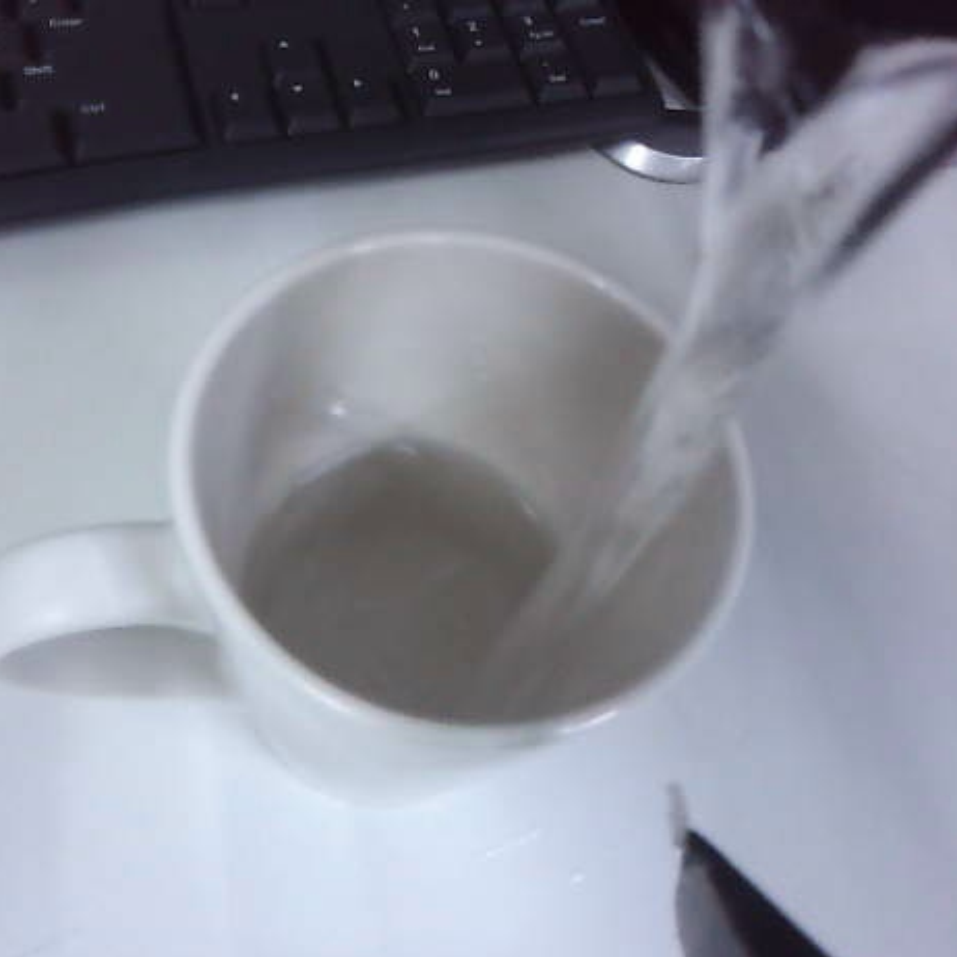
how far to the white cup near <485, 346> from the fingertips
Give it in mm. A rough figure will do. 101mm.
